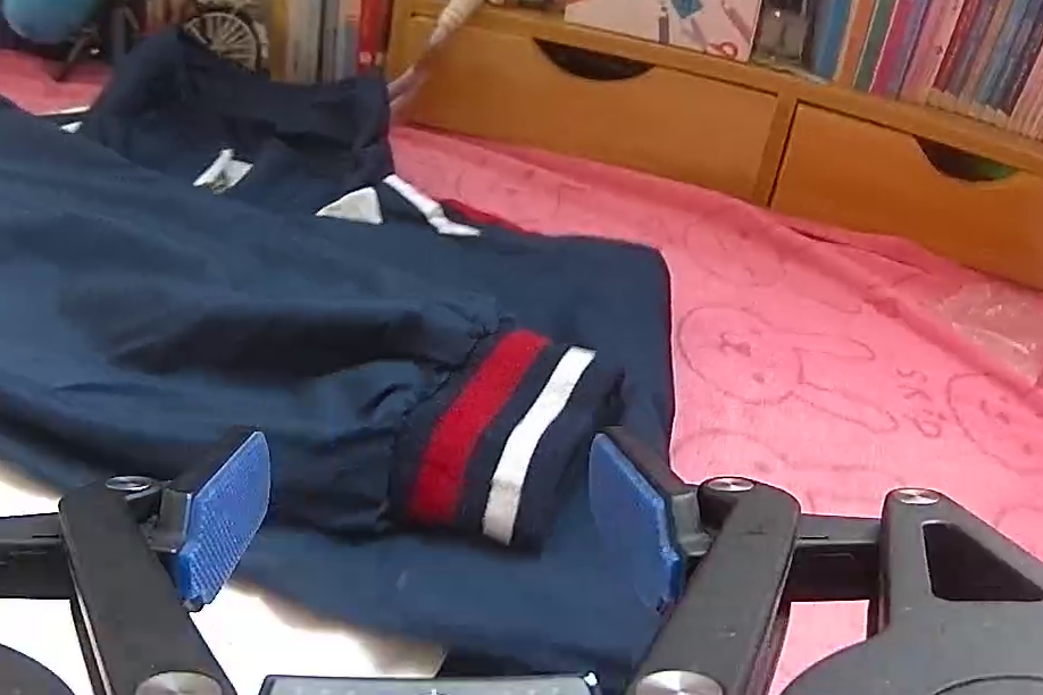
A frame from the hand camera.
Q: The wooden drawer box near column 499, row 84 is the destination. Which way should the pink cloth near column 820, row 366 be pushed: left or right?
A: left
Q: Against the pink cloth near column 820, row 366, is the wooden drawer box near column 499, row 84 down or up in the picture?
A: up
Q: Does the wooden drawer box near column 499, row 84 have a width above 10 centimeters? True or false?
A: false
